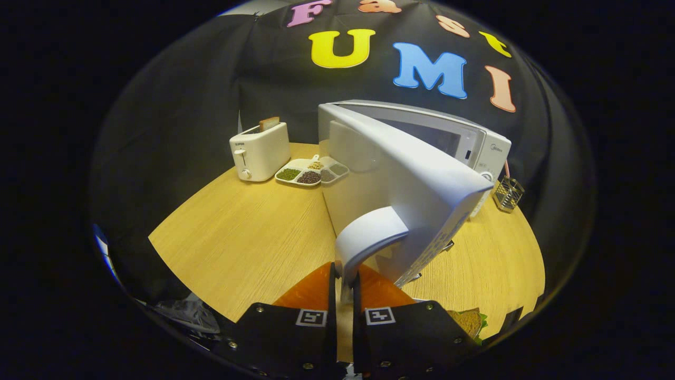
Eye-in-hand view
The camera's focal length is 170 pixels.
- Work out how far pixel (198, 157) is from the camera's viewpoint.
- 611 millimetres
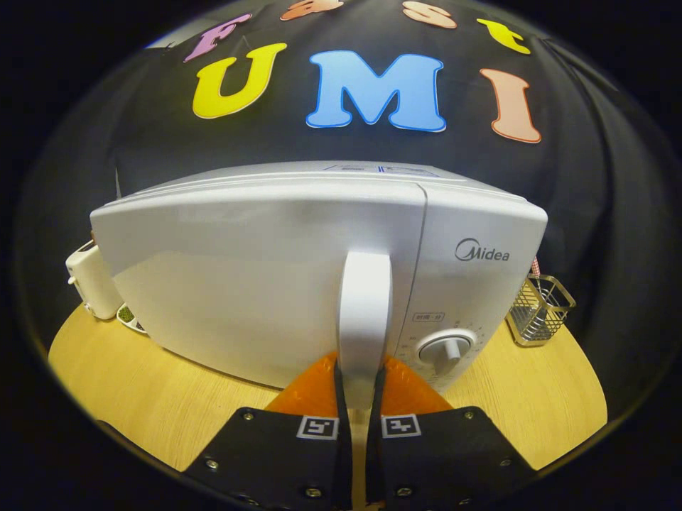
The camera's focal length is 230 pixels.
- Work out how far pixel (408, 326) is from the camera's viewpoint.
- 125 millimetres
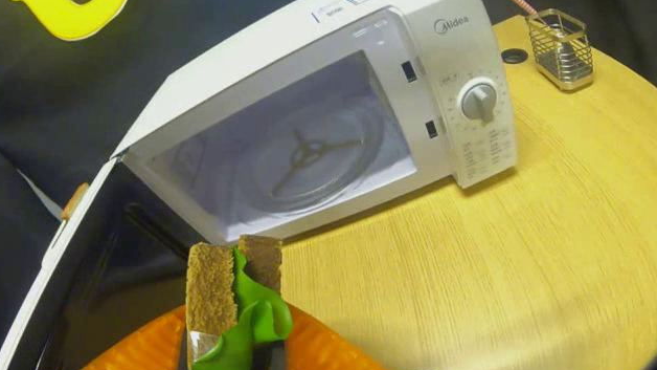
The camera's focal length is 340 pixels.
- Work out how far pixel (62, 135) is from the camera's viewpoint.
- 702 millimetres
